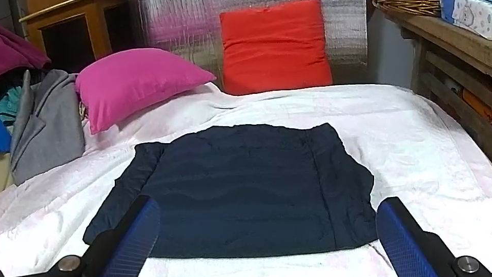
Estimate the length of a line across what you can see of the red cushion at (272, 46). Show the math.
Actual span ≈ 39.2 cm
Edge pixels: (224, 52), (325, 41)
Span in the image = √((325 - 224)² + (52 - 41)²) = 102 px
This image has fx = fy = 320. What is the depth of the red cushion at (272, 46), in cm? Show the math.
Depth = focal length · actual span / span in the image = 320 · 39.2 / 102 = 123.0 cm
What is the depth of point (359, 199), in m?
0.484
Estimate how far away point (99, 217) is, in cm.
49.1
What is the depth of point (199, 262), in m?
0.463
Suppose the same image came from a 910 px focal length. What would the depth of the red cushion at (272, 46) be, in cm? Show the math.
Depth = focal length · actual span / span in the image = 910 · 39.2 / 102 = 349.7 cm
